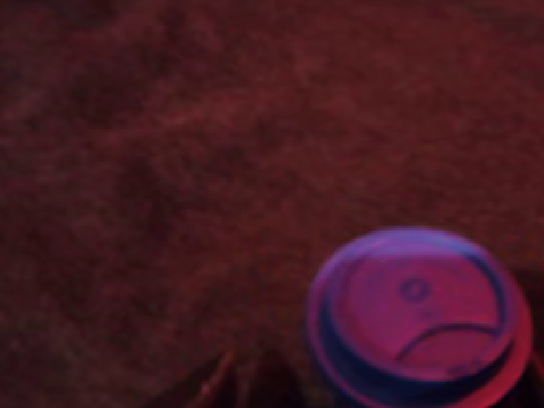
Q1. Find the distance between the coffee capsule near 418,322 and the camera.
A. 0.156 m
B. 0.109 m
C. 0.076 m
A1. B

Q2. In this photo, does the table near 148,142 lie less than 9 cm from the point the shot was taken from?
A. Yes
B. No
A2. B

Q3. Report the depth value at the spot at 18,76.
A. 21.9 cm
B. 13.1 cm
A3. A

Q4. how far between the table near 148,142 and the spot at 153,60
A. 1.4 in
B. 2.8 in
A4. A

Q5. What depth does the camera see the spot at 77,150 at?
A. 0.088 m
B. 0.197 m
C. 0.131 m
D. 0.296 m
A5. B

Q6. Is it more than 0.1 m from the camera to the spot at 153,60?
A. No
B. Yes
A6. B

